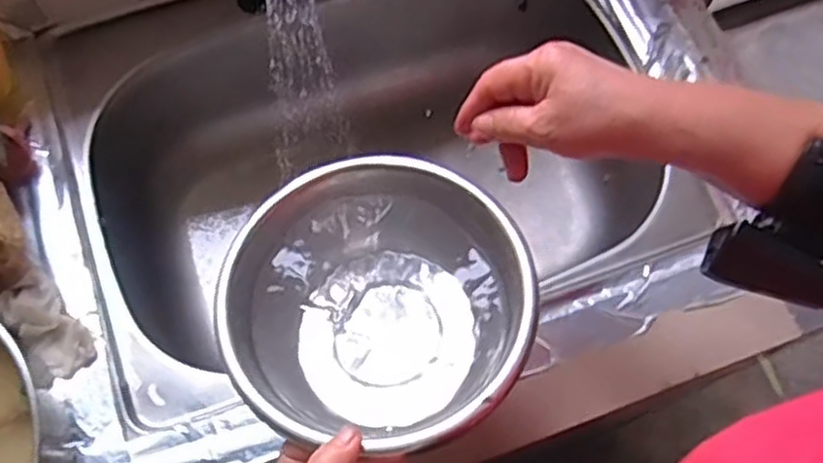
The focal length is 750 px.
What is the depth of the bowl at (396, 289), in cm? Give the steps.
Edge pixels: (214, 305), (538, 305)
Physical size ≈ 20.8 cm
Apparent size = 538 - 214 = 324 px
Distance from the camera = focal length × physical size / apparent size = 750 × 20.8 / 324 = 48.1 cm
